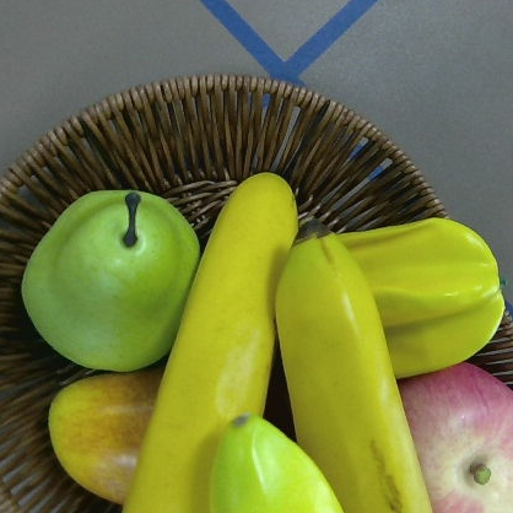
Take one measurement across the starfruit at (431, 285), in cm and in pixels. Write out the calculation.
Physical size ~ 5.9 cm
Edge pixels: (405, 225), (464, 360)
Size in pixels = sqrt((464 - 405)**2 + (360 - 225)**2) = 147 px
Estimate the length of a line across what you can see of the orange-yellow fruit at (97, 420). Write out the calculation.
Physical size ~ 4.2 cm
Edge pixels: (78, 484), (112, 374)
Size in pixels = sqrt((112 - 78)**2 + (484 - 374)**2) = 115 px
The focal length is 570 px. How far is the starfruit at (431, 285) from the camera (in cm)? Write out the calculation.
Distance from the camera = focal length * physical size / size in pixels = 570 * 5.9 / 147 = 22.9 cm
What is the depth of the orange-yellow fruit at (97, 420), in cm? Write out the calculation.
Distance from the camera = focal length * physical size / size in pixels = 570 * 4.2 / 115 = 20.8 cm
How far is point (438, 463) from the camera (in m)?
0.215
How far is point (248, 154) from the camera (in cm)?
26.7
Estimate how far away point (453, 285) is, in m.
0.214
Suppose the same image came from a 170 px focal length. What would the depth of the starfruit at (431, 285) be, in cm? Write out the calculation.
Distance from the camera = focal length * physical size / size in pixels = 170 * 5.9 / 147 = 6.8 cm
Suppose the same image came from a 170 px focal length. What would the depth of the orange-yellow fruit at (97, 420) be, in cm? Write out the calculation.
Distance from the camera = focal length * physical size / size in pixels = 170 * 4.2 / 115 = 6.2 cm
